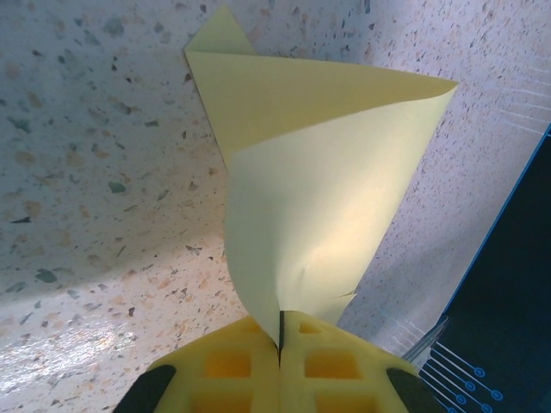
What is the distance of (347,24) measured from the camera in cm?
10.9

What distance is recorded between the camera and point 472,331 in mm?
627

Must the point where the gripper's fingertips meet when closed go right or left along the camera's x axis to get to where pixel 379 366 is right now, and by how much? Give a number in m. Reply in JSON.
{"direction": "right", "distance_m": 0.018}

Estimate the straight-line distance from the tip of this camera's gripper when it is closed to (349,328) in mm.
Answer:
182

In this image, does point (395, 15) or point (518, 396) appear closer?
point (395, 15)

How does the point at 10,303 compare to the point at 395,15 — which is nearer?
the point at 10,303

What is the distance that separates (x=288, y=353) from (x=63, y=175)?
6.1cm

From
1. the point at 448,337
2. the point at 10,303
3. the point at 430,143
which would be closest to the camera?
the point at 10,303

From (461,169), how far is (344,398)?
26.2 cm

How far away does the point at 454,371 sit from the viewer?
65.2cm

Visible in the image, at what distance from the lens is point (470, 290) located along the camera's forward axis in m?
0.625

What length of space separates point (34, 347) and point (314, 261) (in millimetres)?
88

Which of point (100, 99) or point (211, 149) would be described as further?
point (211, 149)

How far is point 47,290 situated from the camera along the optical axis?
3.18 inches

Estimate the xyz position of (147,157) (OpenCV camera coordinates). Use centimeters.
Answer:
(-3.2, -1.2, 8.3)

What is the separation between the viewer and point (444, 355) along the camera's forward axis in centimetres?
66.3

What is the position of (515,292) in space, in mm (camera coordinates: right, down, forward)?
(419, 150, 578)

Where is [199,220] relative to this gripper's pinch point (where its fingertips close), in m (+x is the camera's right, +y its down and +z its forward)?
(-0.025, -0.030, 0.011)

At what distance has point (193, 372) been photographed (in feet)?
0.202

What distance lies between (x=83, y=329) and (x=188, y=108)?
6.8cm

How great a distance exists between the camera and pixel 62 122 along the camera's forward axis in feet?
0.221

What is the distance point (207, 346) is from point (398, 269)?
9.24 inches

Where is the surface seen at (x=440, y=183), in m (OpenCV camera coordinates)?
(0.123, -0.017, 0.248)

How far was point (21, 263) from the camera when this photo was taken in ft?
0.242

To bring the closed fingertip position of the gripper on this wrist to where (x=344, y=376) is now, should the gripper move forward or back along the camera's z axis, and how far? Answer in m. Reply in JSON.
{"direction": "back", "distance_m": 0.022}

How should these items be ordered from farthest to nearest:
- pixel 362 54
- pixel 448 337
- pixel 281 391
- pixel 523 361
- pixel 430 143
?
1. pixel 448 337
2. pixel 523 361
3. pixel 430 143
4. pixel 362 54
5. pixel 281 391

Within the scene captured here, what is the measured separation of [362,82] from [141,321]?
9.9cm
